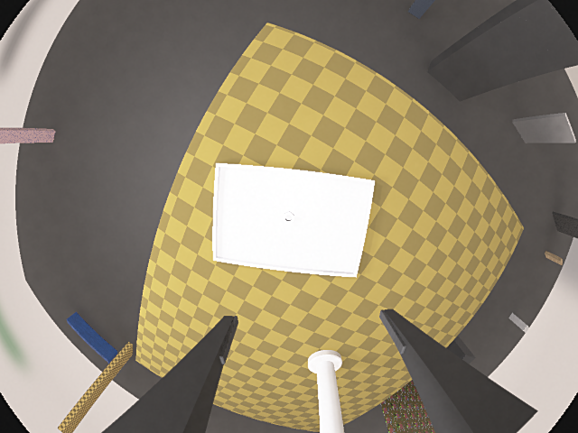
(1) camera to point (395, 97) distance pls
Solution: 33 cm.
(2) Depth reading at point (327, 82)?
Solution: 33 cm.
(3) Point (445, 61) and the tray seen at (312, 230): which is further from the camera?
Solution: Point (445, 61).
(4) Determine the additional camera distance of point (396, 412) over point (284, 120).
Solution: 53 cm.
